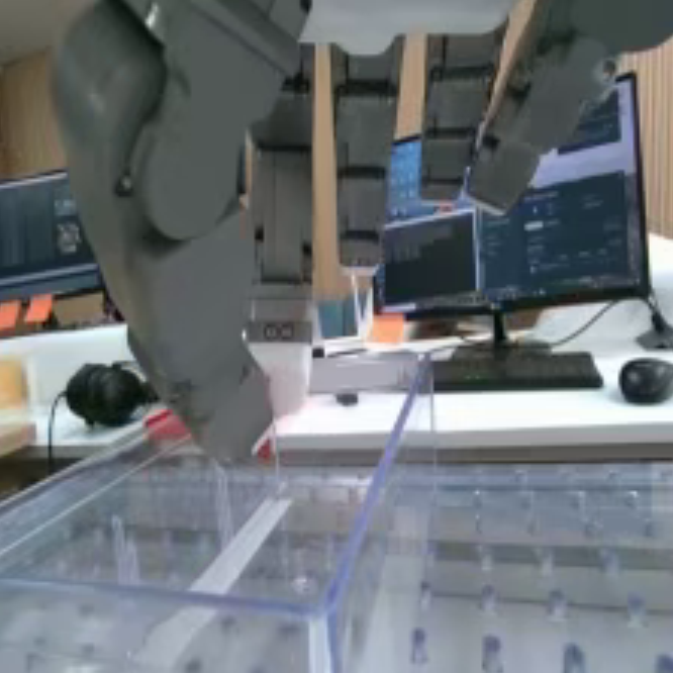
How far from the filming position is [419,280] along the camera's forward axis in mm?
938

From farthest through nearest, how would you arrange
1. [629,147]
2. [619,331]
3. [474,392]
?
[619,331], [629,147], [474,392]

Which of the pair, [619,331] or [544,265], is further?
[619,331]

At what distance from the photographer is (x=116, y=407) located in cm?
71.8

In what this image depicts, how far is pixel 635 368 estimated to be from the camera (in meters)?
0.54

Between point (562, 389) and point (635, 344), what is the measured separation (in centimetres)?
35.8

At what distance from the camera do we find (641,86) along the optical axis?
2120 mm

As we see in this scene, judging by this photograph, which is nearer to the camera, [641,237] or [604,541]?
[604,541]

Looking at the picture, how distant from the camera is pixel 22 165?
2762mm

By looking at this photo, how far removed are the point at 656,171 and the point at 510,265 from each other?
6.093ft

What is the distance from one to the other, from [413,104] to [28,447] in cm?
257.1

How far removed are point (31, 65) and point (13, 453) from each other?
111.06 inches

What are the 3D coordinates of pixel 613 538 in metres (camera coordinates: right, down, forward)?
(0.122, 0.067, 0.180)

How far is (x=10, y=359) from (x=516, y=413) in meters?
1.08

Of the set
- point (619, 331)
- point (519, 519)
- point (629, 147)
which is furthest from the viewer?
point (619, 331)

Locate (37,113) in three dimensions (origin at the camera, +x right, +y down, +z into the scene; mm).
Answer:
(-1939, -1091, 2693)

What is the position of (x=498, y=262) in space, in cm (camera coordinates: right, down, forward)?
(34.0, -11.7, 86.4)

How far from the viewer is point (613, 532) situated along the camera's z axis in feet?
0.60

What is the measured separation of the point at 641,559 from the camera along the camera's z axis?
0.543 ft

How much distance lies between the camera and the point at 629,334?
926mm

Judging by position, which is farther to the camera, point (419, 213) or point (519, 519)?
point (419, 213)

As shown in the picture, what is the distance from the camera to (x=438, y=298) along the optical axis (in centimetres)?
91.8

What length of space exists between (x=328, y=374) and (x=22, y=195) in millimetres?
1551
